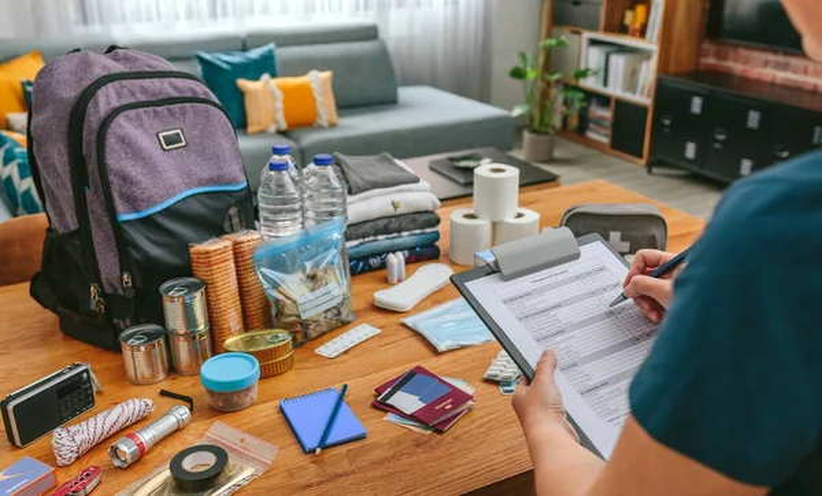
- How far does the camera sit from the clipboard at (x=522, y=266)?
- 151 centimeters
- In three-dimensional space, how far apart are the plastic bag of nuts at (x=307, y=280) and the clipboard at (x=522, y=266)?
- 33 centimeters
- Quick one: depth of the plastic bag of nuts at (x=307, y=280)?
- 166 centimeters
- Determine whether the gray backpack at (x=128, y=184) is positioned at a distance of less than 380 centimeters from the camera.
- yes
- In three-dimensional space, how far apart are the gray backpack at (x=128, y=184) and the printed form at (x=577, y=333)?
- 63 centimeters
- Am I right that the printed form at (x=577, y=333) is closer to the camera than the spot at pixel (x=785, y=174), or not?
- no
- Estimate the camera's range to the spot at pixel (x=528, y=262).
- 152 centimeters
- Does the camera see the spot at pixel (x=777, y=389) from a shorter distance than the spot at pixel (x=214, y=214)?
- yes
